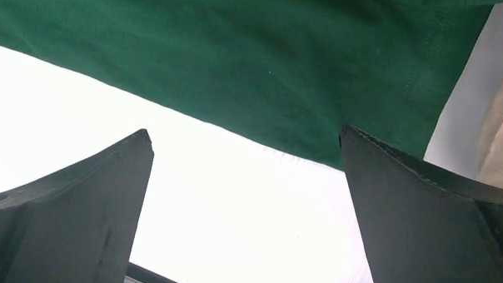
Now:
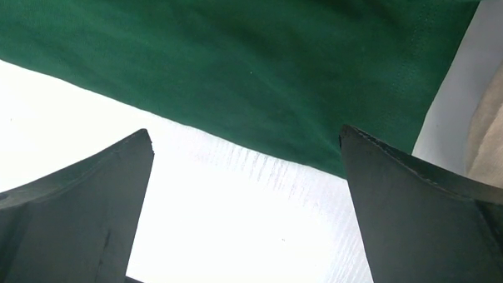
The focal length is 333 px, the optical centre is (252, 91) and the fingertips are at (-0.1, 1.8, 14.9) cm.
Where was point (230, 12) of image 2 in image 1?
[251, 15]
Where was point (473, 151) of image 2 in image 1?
[485, 149]
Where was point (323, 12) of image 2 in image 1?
[340, 15]
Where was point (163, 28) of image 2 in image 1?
[187, 29]
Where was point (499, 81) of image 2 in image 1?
out of view
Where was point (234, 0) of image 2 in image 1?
[255, 4]
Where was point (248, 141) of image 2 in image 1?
[265, 138]
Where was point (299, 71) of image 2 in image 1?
[316, 72]
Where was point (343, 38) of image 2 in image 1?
[359, 41]
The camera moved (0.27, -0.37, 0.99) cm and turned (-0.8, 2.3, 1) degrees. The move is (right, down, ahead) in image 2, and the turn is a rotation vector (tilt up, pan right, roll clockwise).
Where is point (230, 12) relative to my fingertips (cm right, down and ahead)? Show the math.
Match in image 1: (251, 15)
Lens distortion: small
Without the rotation = (251, 15) rotated by (0.8, -2.3, -1) degrees = (236, 10)
Shift in x = 236 - 230 = 6 px, too small to triangulate
Depth ~ 18.7 cm
Right of the camera = (x - centre x) * depth / focal length = (230 - 252) * 18.7 / 333 = -1.2 cm
Down from the camera = (y - centre y) * depth / focal length = (12 - 91) * 18.7 / 333 = -4.4 cm
Offset = (right, down, depth) - fingertips = (-1.2, -4.4, 18.7) - (-0.1, 1.8, 14.9) = (-1.1, -6.2, 3.8) cm
Would the fingertips close on that exact spot? no
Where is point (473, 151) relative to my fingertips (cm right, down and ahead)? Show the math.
Match in image 1: (485, 149)
Lens distortion: small
Without the rotation = (485, 149) rotated by (0.8, -2.3, -1) degrees = (466, 139)
Shift in y = 139 - 151 = -12 px
Pixels from centre = 139 - 91 = 48 px
Depth = (focal length * move down - pixels from centre * move ahead) / shift = (333 * (-0.37) - 48 * 0.99) / (-12) = (-123.21 - 47.52) / (-12) = -170.73 / (-12) = 14.2 cm
Right of the camera = (x - centre x) * depth / focal length = (473 - 252) * 14.2 / 333 = 9.4 cm
Down from the camera = (y - centre y) * depth / focal length = (151 - 91) * 14.2 / 333 = 2.6 cm
Offset = (right, down, depth) - fingertips = (9.4, 2.6, 14.2) - (-0.1, 1.8, 14.9) = (9.5, 0.8, -0.7) cm
Would the fingertips close on that exact spot? no
